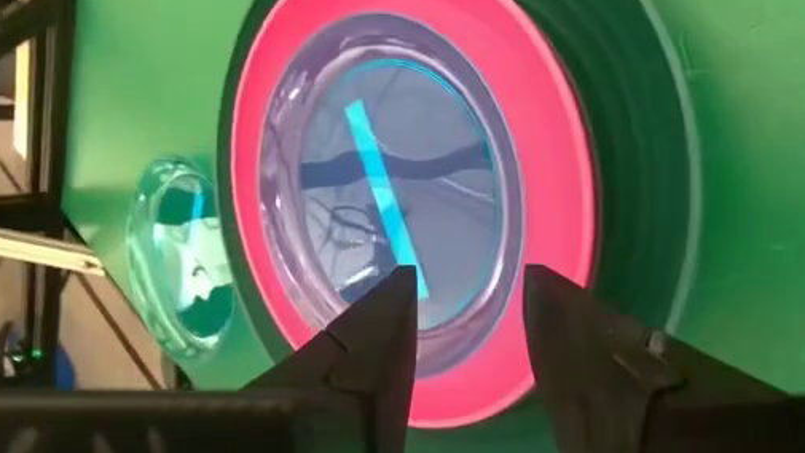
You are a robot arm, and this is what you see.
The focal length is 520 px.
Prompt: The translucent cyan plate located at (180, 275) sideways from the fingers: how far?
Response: I'd say 19.7 cm to the left.

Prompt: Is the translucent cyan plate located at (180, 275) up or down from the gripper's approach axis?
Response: The gripper should go down.

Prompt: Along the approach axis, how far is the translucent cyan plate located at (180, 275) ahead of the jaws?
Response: 25.5 cm.

